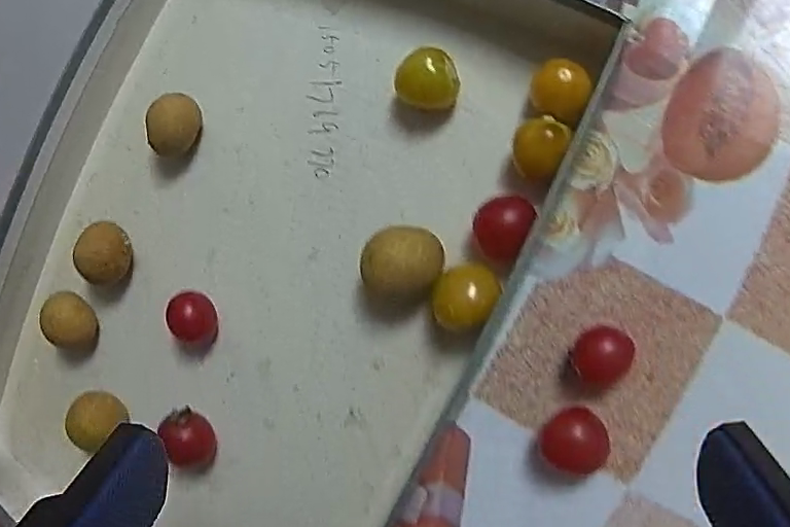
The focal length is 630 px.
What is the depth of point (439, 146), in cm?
22.3
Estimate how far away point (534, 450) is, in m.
0.207
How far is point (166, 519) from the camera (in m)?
0.234
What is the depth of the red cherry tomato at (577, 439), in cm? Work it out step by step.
Actual span ≈ 2.1 cm
Edge pixels: (552, 466), (599, 418)
Span in the image = sqrt((599 - 552)^2 + (466 - 418)^2) = 67 px
Depth = focal length * actual span / span in the image = 630 * 2.1 / 67 = 19.7 cm
